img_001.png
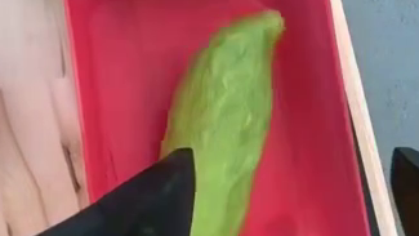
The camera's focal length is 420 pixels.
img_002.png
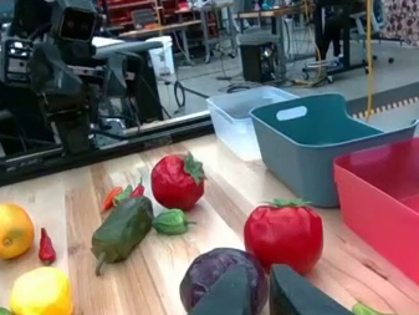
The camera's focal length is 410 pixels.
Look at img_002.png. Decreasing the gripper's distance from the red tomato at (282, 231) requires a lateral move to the right.
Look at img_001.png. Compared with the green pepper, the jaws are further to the right in the image.
